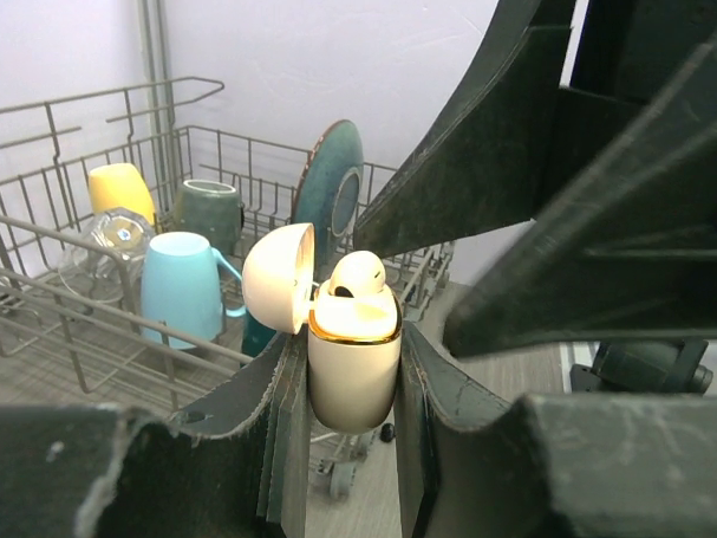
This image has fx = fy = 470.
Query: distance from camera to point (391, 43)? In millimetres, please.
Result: About 666 millimetres.
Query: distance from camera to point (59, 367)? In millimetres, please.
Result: About 503 millimetres.
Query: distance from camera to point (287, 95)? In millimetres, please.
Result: About 748 millimetres.
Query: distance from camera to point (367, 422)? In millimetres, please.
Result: About 117 millimetres.
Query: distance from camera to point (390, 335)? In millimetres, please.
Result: About 114 millimetres.
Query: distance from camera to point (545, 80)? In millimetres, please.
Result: About 147 millimetres.
